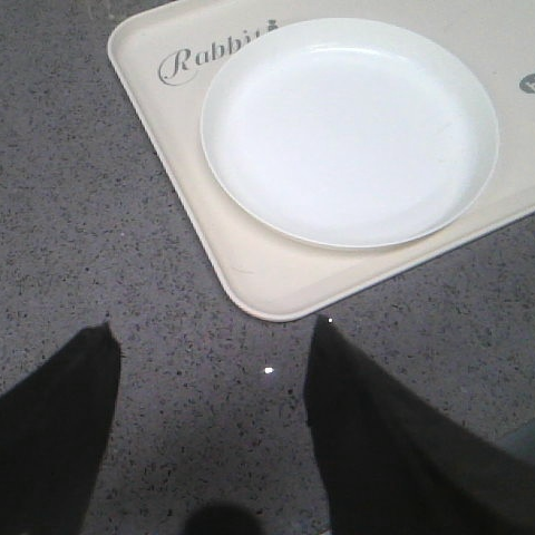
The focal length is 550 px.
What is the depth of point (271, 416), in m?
0.282
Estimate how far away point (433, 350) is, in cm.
29.4
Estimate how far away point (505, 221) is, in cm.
32.3
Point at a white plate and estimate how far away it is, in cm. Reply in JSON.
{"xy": [351, 134], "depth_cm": 36.3}
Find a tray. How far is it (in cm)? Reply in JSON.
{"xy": [168, 50], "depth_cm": 41.2}
